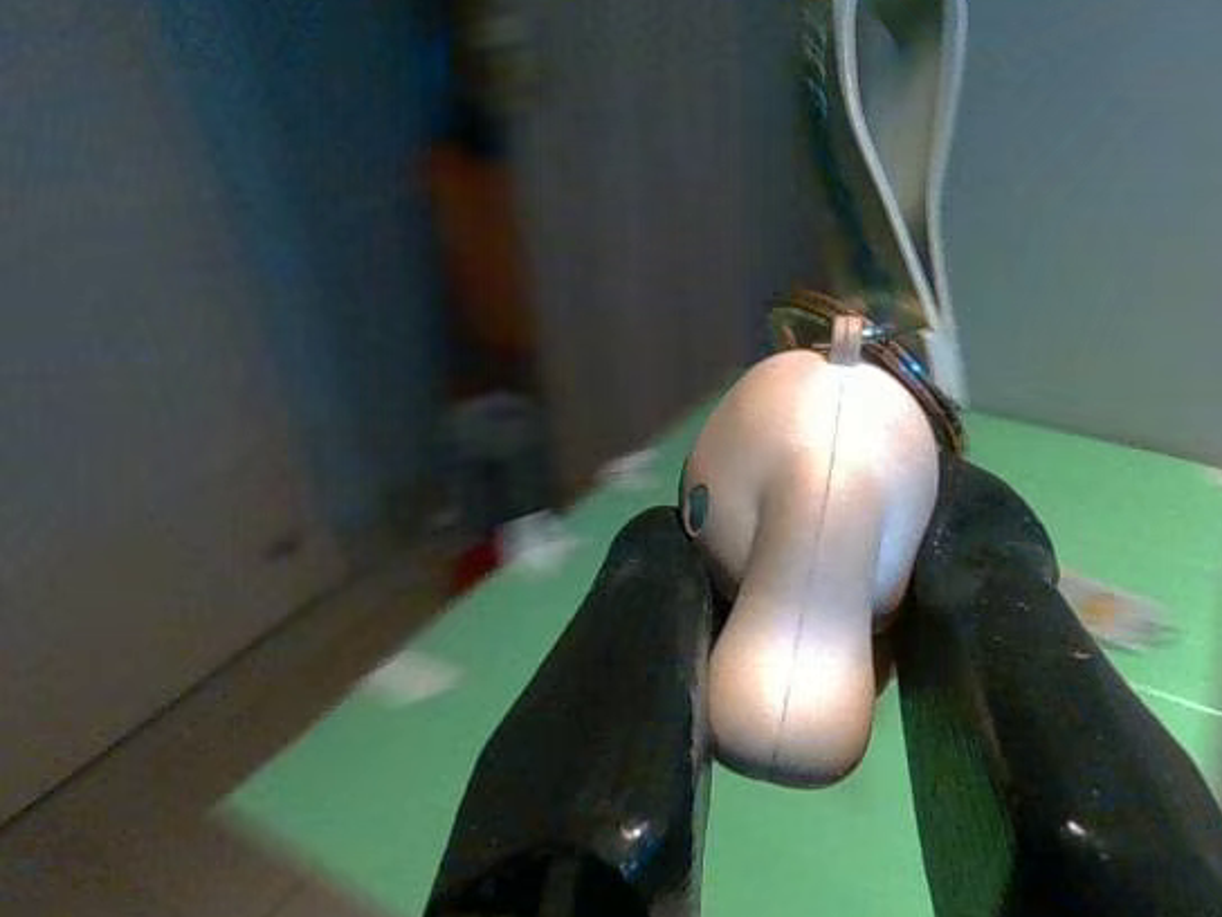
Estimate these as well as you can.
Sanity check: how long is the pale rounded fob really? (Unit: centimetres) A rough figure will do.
About 4cm
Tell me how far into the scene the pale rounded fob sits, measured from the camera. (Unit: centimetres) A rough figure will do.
About 8cm
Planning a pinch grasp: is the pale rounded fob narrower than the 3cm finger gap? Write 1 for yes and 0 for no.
1
